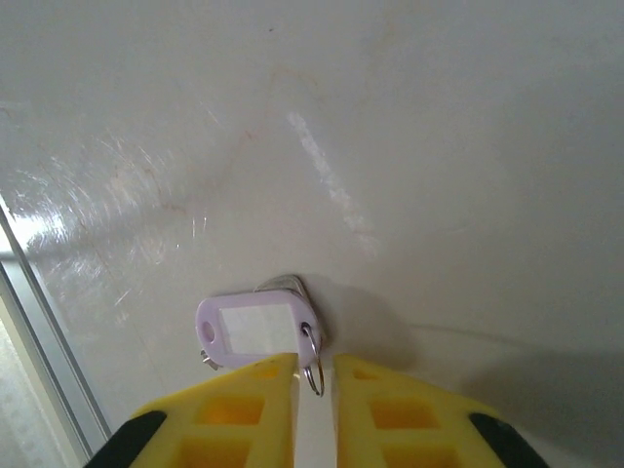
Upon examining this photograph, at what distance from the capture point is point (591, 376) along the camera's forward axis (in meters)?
0.071

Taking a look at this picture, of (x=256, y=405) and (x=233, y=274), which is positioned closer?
(x=256, y=405)

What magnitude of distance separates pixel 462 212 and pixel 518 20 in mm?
35

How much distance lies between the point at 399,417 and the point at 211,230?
0.074 meters

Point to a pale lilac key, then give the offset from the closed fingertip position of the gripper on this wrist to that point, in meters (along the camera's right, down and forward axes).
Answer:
(255, 331), offset (-0.018, -0.005, 0.021)

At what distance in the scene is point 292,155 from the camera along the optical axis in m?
0.096

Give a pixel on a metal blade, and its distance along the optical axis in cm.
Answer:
(288, 285), 10.5 cm

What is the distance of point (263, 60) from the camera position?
9.5cm

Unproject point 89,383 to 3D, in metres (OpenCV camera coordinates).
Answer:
(-0.105, 0.071, 0.181)

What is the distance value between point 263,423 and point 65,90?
0.143m

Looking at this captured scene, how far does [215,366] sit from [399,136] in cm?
9.4

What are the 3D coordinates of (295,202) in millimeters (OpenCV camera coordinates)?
(-4, -8, 98)

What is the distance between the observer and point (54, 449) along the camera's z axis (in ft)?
0.723

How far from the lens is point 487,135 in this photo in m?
0.072

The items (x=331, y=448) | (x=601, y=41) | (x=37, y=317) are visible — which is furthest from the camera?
(x=37, y=317)

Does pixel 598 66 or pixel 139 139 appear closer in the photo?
pixel 598 66

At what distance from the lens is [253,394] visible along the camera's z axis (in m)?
0.072

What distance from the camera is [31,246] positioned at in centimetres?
18.2

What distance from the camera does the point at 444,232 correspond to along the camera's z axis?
0.080 m
